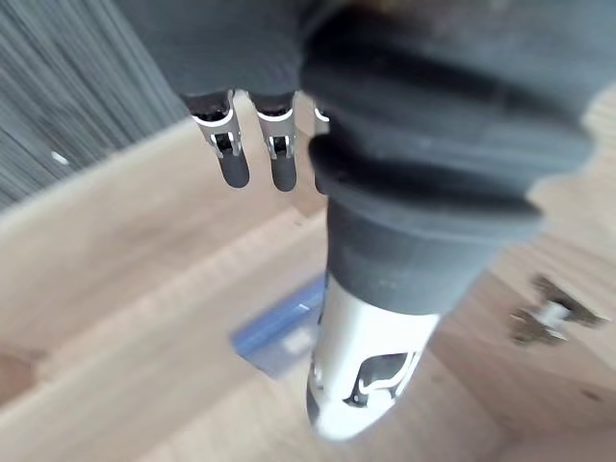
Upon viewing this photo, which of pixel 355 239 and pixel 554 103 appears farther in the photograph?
pixel 355 239

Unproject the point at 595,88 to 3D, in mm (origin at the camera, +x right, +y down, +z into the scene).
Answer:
(59, -32, 61)

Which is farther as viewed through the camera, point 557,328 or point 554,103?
point 557,328

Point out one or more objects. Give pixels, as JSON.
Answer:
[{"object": "blue folder", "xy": [278, 333]}]

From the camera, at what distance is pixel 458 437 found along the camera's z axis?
42.8cm

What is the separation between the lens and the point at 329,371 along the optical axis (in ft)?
0.444

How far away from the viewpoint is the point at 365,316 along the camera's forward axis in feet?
0.357

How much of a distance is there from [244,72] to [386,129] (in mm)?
31

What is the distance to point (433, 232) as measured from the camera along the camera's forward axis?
8.0 centimetres

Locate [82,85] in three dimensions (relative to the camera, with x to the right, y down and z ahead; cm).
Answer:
(-43.5, -28.8, 54.0)

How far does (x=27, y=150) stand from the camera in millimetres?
555

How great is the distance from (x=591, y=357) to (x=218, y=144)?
1.136 ft

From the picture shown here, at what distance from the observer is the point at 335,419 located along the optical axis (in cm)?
15.0

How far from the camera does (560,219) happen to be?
23.0cm

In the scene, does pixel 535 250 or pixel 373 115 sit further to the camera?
pixel 535 250

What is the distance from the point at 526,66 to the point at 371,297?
7.5 cm

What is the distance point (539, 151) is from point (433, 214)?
0.026 meters

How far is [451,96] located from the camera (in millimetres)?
57
